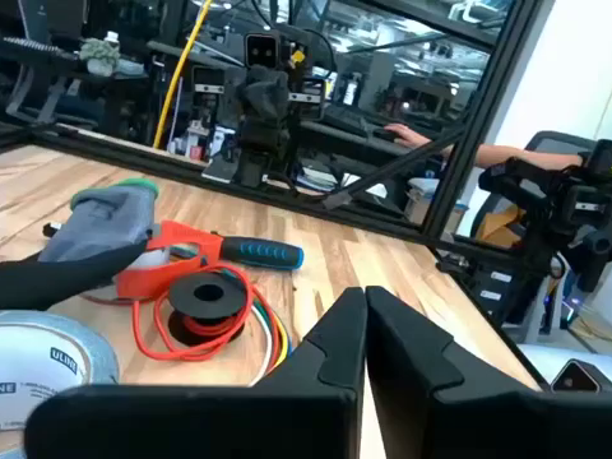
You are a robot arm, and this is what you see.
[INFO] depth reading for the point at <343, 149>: 1123 mm.
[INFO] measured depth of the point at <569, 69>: 2739 mm.
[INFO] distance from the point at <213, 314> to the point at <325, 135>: 843 mm.
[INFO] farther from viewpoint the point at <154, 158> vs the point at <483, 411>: The point at <154, 158>.
